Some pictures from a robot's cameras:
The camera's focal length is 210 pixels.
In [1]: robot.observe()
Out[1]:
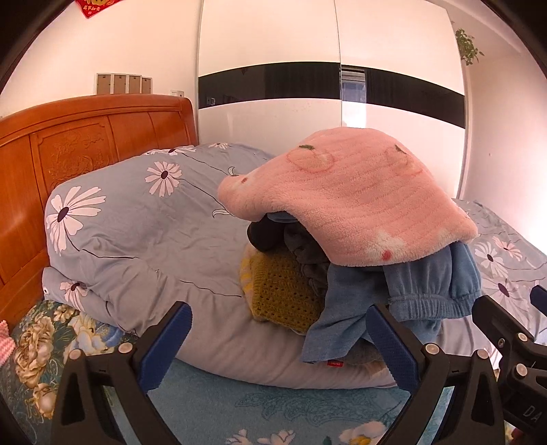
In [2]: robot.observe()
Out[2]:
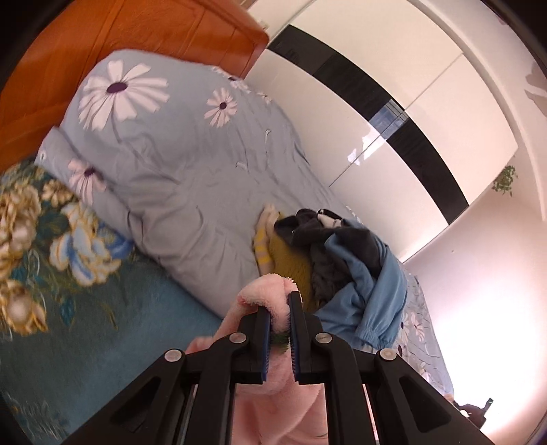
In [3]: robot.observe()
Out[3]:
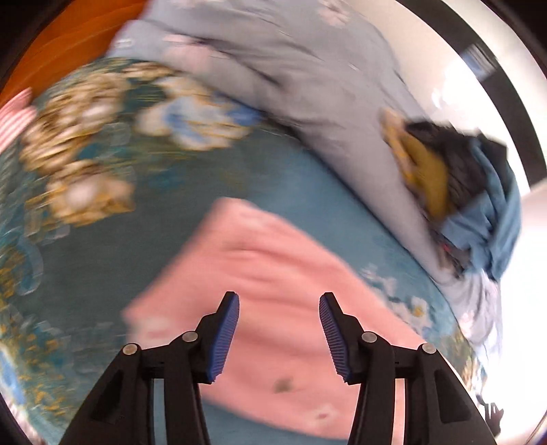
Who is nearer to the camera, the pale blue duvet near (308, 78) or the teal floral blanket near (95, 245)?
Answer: teal floral blanket
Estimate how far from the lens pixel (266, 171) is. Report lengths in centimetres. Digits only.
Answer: 26.9
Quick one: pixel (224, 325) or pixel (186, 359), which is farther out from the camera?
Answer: pixel (224, 325)
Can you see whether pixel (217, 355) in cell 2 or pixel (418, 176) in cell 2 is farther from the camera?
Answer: pixel (418, 176) in cell 2
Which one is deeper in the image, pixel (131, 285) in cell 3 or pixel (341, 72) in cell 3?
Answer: pixel (341, 72) in cell 3
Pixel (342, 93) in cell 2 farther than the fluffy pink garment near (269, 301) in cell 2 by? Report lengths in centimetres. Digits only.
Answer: 108.5
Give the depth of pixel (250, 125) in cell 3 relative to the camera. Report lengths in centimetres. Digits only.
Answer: 28.4
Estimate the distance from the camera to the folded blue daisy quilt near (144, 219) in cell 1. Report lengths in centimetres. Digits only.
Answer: 50.8
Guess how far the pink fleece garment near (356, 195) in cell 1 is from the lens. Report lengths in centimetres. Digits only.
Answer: 16.9
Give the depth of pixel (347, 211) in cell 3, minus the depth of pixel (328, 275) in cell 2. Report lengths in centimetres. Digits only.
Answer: -12.9
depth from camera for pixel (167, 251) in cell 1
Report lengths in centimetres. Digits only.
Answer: 52.0
